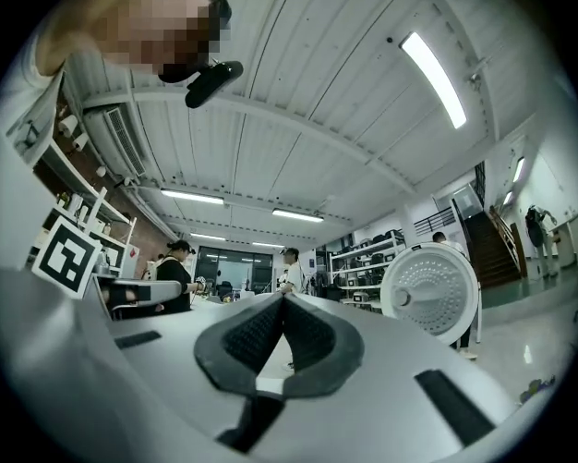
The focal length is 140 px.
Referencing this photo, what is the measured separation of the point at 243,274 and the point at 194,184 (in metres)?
3.68

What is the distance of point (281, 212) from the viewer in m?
2.75

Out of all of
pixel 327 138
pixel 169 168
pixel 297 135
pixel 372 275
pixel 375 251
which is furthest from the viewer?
pixel 375 251

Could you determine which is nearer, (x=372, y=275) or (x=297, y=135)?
(x=297, y=135)

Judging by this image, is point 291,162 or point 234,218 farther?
point 234,218

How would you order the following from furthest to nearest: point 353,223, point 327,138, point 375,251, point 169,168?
point 353,223, point 375,251, point 169,168, point 327,138

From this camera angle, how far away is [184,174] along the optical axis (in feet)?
6.94

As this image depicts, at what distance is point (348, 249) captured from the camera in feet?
11.78

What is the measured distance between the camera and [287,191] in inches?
107.74

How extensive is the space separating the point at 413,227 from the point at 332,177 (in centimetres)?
196.3

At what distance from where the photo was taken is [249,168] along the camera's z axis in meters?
2.15

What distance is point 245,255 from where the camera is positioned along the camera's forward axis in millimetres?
5251

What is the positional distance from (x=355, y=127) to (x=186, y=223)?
4.95m

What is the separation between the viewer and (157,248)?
357.0 centimetres

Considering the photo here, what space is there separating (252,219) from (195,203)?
1600 mm

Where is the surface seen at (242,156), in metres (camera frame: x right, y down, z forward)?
(-0.711, -1.143, 1.909)

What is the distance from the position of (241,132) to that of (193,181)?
60.18 inches

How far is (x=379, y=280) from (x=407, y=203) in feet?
5.84

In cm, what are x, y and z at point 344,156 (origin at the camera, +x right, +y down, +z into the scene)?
(85.9, -113.6, 189.1)

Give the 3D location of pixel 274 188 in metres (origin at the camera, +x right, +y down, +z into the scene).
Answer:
(-0.280, -0.835, 2.653)

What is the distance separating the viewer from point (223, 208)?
3.34 meters

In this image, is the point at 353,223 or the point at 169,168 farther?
the point at 353,223

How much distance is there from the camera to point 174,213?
3451 millimetres
